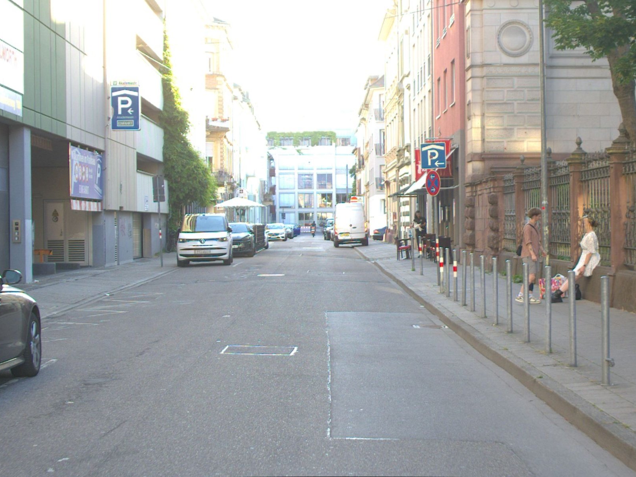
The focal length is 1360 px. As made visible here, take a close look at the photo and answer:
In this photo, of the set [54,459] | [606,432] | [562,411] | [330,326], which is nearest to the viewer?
[54,459]

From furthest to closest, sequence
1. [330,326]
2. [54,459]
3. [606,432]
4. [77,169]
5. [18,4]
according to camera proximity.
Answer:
[77,169] → [18,4] → [330,326] → [606,432] → [54,459]

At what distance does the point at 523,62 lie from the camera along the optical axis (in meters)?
39.9

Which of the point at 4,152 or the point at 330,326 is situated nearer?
the point at 330,326

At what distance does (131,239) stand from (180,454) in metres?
41.7

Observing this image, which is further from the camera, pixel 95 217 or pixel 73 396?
pixel 95 217

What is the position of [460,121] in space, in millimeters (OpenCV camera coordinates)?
(4843, -3942, 46150)

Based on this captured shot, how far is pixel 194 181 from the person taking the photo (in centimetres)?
6517

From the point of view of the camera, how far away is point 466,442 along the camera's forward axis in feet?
31.9

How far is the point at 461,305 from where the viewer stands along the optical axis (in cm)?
2425

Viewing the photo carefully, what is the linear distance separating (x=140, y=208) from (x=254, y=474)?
44415 millimetres

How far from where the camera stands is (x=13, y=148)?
3355 centimetres

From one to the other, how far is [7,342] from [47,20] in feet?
80.0

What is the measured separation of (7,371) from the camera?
12.5m

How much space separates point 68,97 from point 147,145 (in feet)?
51.1

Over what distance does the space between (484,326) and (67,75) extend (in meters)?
21.5

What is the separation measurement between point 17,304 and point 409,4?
213 feet

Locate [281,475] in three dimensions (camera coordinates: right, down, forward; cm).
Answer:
(-23, 146, 849)

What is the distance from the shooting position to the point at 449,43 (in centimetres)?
5055

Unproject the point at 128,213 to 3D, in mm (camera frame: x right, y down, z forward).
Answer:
(-6947, -906, 50106)

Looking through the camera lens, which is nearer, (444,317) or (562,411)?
(562,411)

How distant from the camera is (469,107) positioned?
43092 mm

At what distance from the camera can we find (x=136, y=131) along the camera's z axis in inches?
1997
